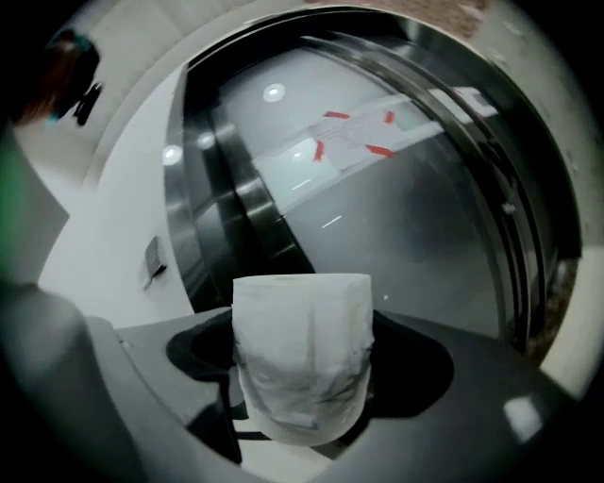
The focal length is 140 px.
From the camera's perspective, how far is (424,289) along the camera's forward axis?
0.332 meters

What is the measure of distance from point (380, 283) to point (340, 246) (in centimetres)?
15.4

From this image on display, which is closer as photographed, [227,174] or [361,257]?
[361,257]

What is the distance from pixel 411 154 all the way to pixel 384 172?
135mm

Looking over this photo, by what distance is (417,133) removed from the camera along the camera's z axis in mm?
363

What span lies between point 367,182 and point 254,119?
21.44 inches

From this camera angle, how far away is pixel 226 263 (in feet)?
0.778

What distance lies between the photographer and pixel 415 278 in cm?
34.0

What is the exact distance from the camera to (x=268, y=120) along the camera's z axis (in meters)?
0.473

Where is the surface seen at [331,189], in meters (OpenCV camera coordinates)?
(0.084, -0.153, 0.403)

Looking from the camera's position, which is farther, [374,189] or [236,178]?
[236,178]

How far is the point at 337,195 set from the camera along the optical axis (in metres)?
0.399

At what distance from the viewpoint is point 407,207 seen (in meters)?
0.360

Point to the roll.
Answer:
(302, 350)

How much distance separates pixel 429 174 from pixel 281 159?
49.8cm

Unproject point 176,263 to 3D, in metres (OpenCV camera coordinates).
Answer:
(-0.232, 0.042, 0.210)

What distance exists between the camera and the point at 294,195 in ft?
1.376
